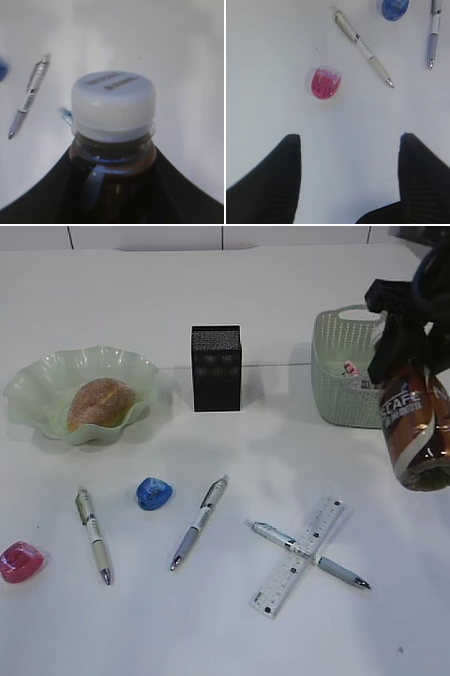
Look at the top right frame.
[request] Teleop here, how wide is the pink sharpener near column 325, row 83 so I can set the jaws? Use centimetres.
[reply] 3.9
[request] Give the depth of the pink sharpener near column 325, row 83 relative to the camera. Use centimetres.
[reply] 40.0
